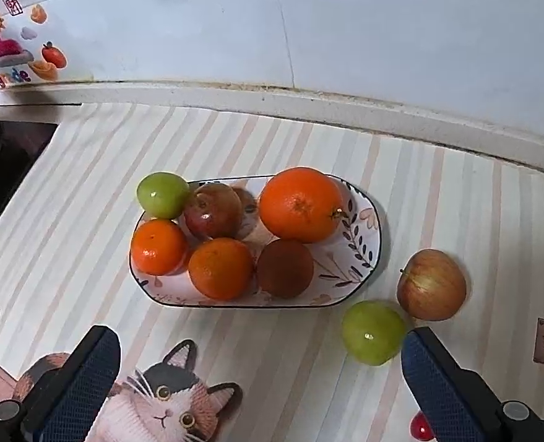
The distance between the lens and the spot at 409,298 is 327 millimetres.
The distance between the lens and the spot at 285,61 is 457 millimetres.
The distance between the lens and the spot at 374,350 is 309 millimetres.
